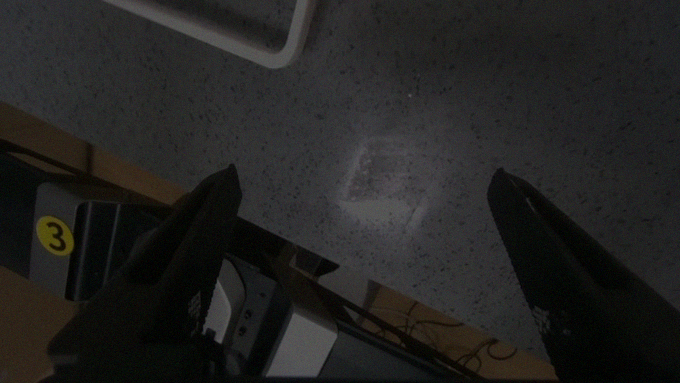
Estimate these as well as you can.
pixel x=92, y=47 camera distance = 272 mm
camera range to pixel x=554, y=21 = 193 mm
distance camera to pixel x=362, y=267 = 283 mm
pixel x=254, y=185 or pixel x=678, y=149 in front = pixel x=678, y=149
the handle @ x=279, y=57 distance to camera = 204 mm
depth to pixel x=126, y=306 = 71 mm
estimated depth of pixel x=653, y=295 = 75 mm
